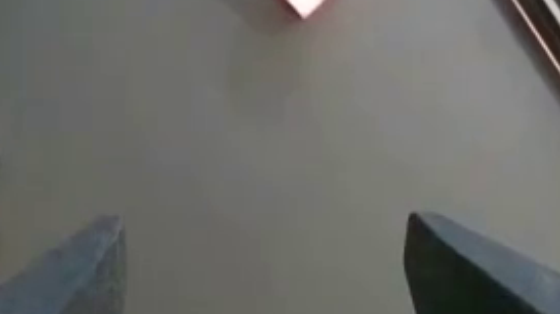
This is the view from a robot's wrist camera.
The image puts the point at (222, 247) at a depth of 35 centimeters.
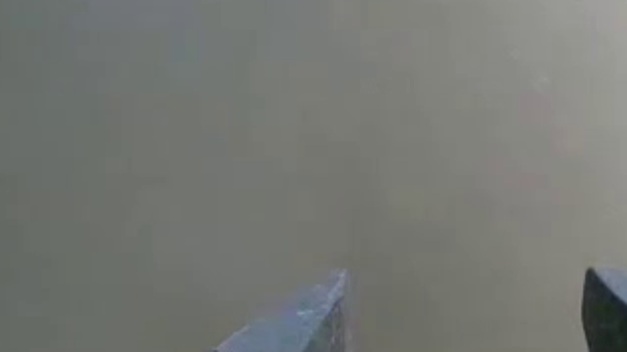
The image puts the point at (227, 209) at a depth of 25 centimeters.
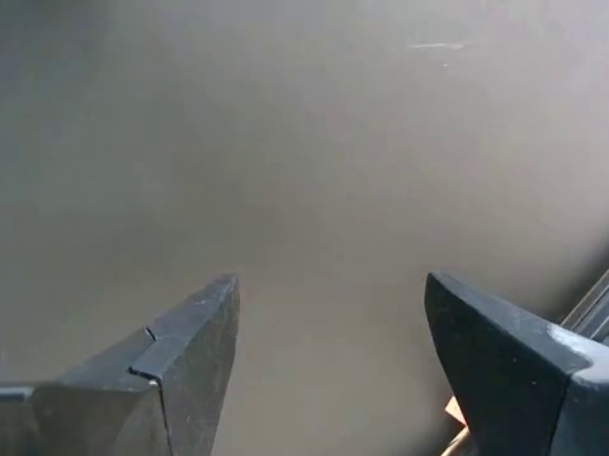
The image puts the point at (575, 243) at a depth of 24 centimeters.
